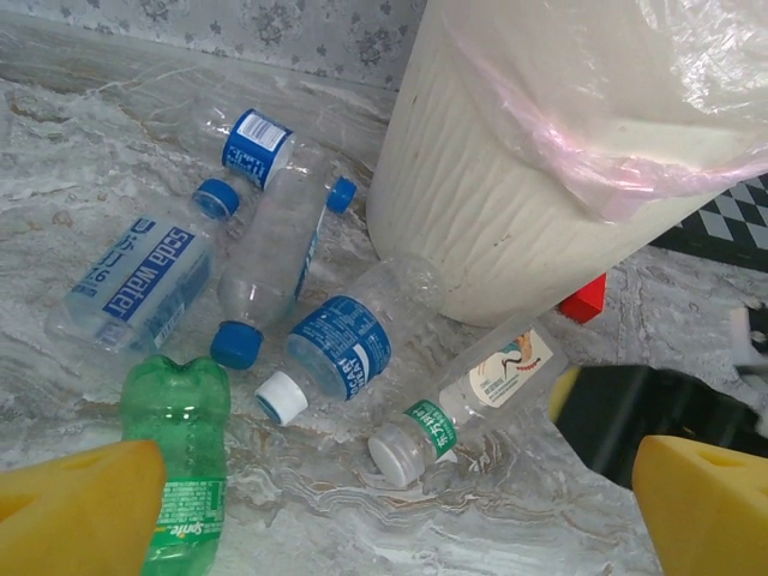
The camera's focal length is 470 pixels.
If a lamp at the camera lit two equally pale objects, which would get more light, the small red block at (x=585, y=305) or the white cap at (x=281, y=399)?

the white cap

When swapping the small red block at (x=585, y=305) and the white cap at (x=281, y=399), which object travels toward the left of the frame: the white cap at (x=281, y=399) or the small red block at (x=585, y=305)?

the small red block

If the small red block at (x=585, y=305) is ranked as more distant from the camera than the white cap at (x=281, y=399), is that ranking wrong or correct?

correct

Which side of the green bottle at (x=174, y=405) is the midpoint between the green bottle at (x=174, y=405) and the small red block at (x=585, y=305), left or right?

right

